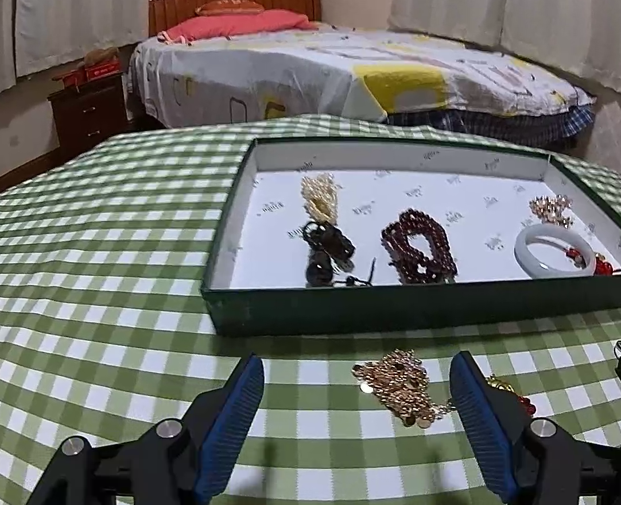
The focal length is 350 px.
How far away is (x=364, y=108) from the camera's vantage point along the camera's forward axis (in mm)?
533

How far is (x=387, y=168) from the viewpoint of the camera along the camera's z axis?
0.34 m

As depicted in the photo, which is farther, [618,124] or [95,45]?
[95,45]

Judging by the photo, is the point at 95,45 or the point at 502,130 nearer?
the point at 502,130

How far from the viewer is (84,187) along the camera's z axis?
0.35 m

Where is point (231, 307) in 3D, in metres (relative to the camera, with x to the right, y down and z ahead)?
(-0.039, 0.026, 0.169)

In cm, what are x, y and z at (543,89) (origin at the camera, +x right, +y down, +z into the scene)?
(81.4, -60.8, 97.5)

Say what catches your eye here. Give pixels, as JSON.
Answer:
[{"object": "gold chain", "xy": [404, 381]}]

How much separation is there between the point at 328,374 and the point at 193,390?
0.224ft

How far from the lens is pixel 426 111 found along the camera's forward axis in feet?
1.99

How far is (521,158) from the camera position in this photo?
0.33 m

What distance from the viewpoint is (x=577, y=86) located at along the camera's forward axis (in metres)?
1.17

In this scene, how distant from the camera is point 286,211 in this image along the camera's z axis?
0.28m

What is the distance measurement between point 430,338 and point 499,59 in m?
1.54

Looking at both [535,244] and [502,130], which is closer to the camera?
[535,244]

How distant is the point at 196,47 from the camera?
3.820 ft

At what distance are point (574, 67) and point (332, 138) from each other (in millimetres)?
1562

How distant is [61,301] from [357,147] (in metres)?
0.29
